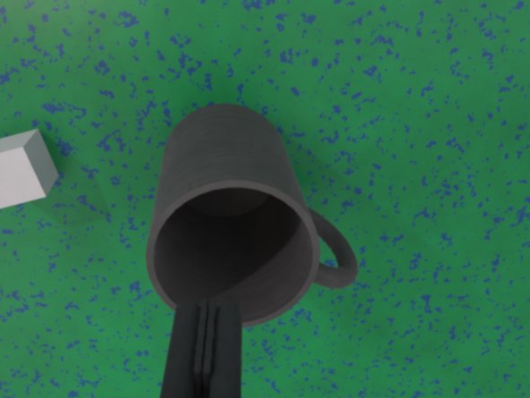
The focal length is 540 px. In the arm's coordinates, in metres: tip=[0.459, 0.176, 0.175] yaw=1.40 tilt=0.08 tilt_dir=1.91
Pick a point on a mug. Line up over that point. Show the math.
Mug: at (237, 224)
Going straight down, the gripper lands at: (206, 158)
Offset right in the picture ≈ 0.017 m
Offset up in the picture ≈ -0.037 m
Picture right, in the arm's axes = (cos(yaw), sin(yaw)) = (cos(1.40), sin(1.40)) = (0.170, 0.985)
Picture up, in the arm's axes = (-sin(yaw), cos(yaw)) = (-0.985, 0.170)
Move = offset right × picture right + offset up × picture up = 0.017 × (0.170, 0.985) + (-0.037) × (-0.985, 0.170) = (0.039, 0.010) m
New position = tip + move = (0.459, 0.176) + (0.039, 0.010) = (0.498, 0.186) m
Length of the move = √(0.039² + 0.010²) = 0.040 m
Lined up to begin with (within 0.02 m)? 0.040 ≥ 0.02, so no
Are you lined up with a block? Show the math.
Block: at (14, 169)
Going straight down, the gripper lands at: (206, 158)
Offset right in the picture ≈ -0.097 m
Offset up in the picture ≈ 0.005 m (measured parallel to the ground, though from here the point appears below the landing spot)
Picture right, in the arm's axes = (cos(yaw), sin(yaw)) = (cos(1.40), sin(1.40)) = (0.170, 0.985)
Picture up, in the arm's axes = (-sin(yaw), cos(yaw)) = (-0.985, 0.170)
Move = offset right × picture right + offset up × picture up = -0.097 × (0.170, 0.985) + 0.005 × (-0.985, 0.170) = (-0.021, -0.095) m
New position = tip + move = (0.459, 0.176) + (-0.021, -0.095) = (0.438, 0.081) m
Length of the move = √((-0.021)² + (-0.095)²) = 0.097 m
Lined up (within 0.02 m)? 0.097 ≥ 0.02, so no
